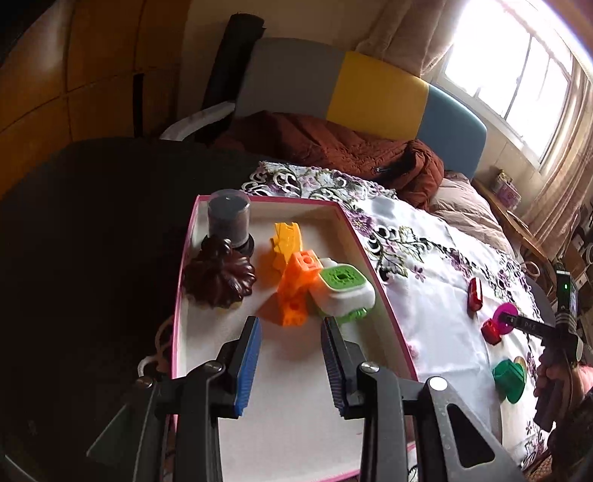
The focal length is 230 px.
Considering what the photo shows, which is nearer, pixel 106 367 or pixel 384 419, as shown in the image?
pixel 384 419

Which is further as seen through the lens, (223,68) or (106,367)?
(223,68)

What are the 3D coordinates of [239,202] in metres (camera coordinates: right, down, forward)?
(-0.054, -0.037, 0.214)

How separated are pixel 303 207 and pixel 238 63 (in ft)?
3.090

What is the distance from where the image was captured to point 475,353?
0.748 ft

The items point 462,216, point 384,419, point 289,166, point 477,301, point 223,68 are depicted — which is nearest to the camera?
point 384,419

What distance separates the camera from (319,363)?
0.182 m

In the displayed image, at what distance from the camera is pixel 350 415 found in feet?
0.199

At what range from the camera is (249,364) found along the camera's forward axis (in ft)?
0.271

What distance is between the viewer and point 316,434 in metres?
0.135

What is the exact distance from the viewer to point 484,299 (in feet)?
1.042

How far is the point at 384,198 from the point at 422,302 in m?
0.243

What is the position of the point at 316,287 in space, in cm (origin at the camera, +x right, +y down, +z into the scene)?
(1.7, 3.9, 19.4)

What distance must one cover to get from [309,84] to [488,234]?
84.9 cm

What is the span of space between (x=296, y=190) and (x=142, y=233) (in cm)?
24.3

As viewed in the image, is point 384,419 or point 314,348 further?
point 314,348

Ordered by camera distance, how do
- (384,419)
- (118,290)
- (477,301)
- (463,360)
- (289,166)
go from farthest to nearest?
(289,166), (477,301), (463,360), (118,290), (384,419)

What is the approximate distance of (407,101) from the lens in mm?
759

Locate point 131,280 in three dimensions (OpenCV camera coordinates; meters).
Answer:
(-0.173, 0.038, 0.198)

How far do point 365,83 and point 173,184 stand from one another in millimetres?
838

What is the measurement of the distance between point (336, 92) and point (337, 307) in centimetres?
90.0

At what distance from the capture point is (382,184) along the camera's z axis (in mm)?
666

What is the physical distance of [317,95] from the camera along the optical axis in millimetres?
802
